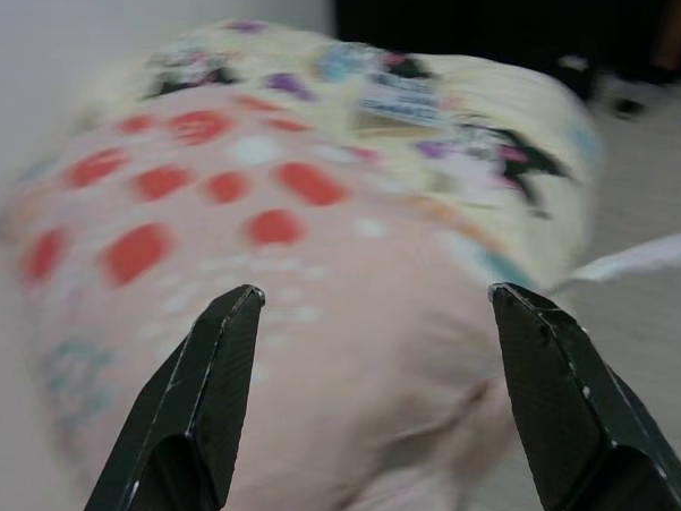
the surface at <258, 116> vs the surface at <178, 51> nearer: The surface at <258, 116>.
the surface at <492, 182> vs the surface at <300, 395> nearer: The surface at <300, 395>.
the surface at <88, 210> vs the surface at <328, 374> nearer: The surface at <328, 374>.
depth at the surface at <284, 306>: 0.371 m.
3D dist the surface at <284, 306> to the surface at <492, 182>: 0.391 m.
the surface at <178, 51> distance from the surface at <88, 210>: 0.673 m.
